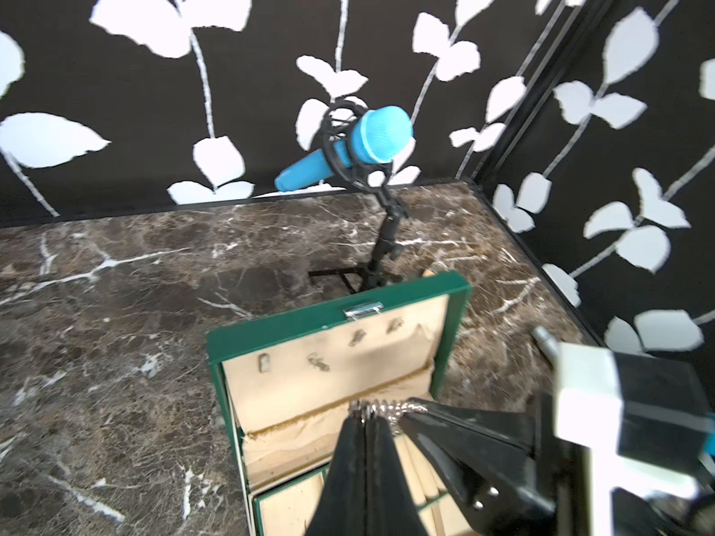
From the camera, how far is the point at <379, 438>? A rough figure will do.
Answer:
roughly 81 mm
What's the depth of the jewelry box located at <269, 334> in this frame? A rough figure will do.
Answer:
roughly 220 mm
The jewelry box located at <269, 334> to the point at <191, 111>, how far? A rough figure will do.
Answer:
roughly 368 mm
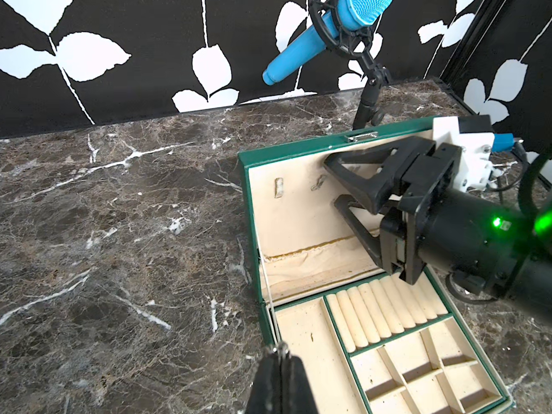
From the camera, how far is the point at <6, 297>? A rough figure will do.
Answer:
roughly 355 mm
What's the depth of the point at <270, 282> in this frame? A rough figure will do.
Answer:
roughly 339 mm
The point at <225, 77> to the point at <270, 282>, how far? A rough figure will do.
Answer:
roughly 413 mm
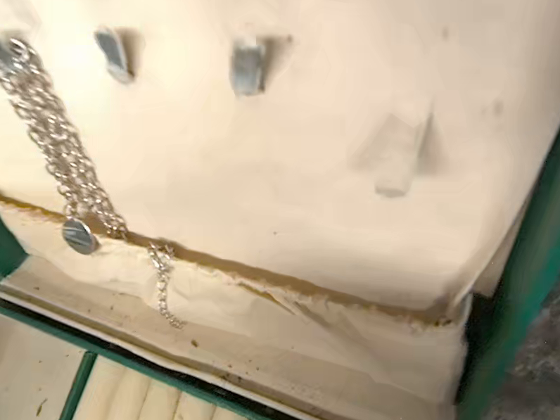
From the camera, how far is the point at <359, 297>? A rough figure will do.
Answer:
roughly 168 mm
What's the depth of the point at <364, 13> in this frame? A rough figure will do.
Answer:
roughly 100 mm
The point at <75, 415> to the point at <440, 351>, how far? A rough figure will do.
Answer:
roughly 156 mm
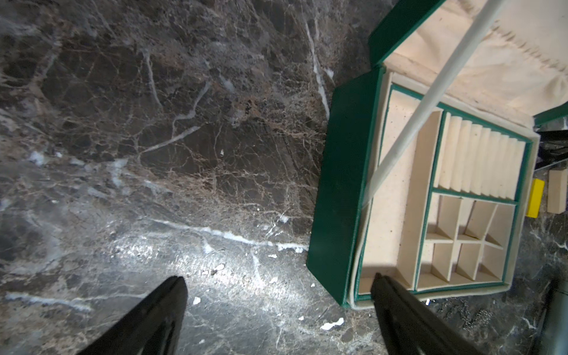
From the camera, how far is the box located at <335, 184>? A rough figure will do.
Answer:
roughly 176 mm
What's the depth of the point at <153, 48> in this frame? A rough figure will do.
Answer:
roughly 144 mm
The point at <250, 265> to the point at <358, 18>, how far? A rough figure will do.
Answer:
roughly 249 mm
